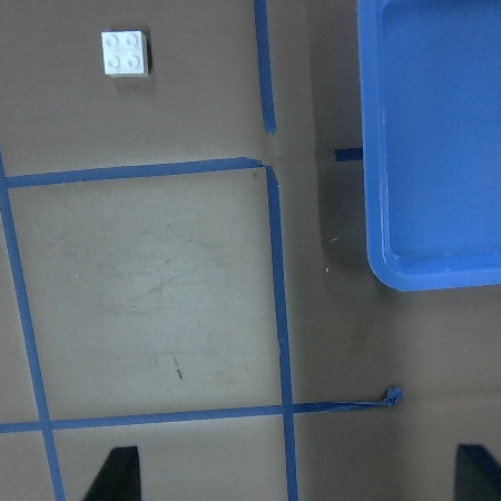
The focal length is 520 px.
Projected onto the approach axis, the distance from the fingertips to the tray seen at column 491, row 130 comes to 30 cm.
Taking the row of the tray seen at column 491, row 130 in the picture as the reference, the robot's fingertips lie below it.
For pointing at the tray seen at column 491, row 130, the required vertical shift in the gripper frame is up.
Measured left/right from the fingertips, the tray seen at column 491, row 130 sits 18 cm right.
